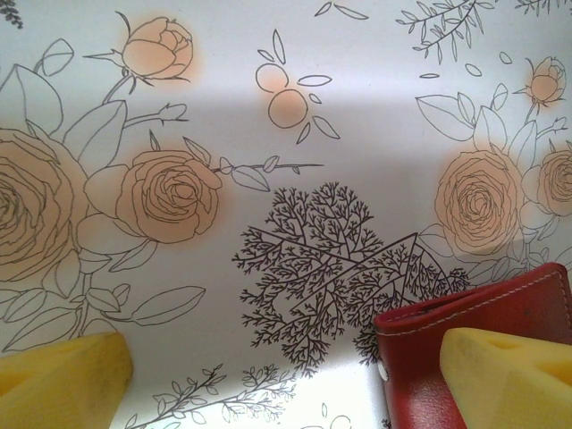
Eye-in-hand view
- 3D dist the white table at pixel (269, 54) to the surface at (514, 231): 10.9 cm
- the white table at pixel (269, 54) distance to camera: 10.3 cm
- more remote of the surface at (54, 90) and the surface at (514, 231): The surface at (514, 231)
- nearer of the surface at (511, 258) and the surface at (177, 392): The surface at (177, 392)
